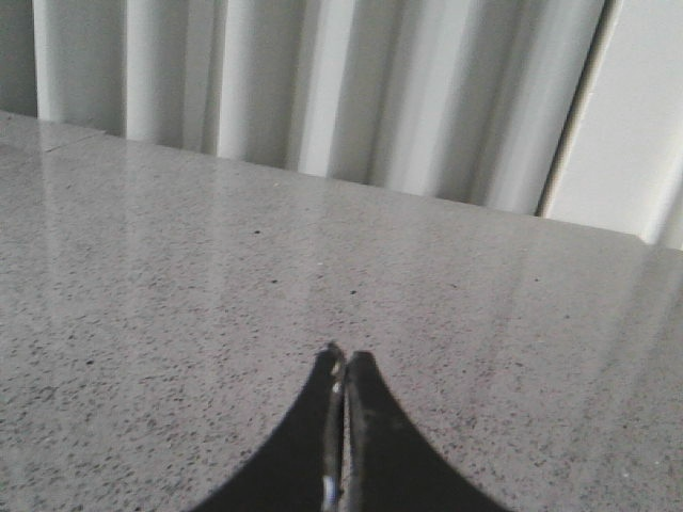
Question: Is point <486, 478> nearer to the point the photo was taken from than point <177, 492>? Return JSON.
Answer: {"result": false}

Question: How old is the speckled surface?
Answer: The photo cannot show its age.

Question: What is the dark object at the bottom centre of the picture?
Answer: Apparently the gripper's fingers.

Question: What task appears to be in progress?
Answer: No specific task is evident, as the gripper is merely positioned over a bare area of the surface.

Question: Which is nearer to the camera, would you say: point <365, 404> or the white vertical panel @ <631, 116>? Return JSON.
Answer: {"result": "point <365, 404>"}

